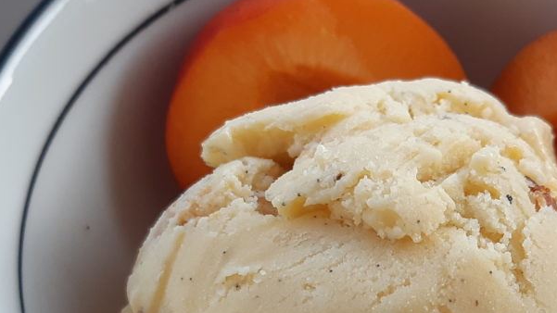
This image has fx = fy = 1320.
In camera coordinates, the apricot half near 294,56 has a depth of seven inches.
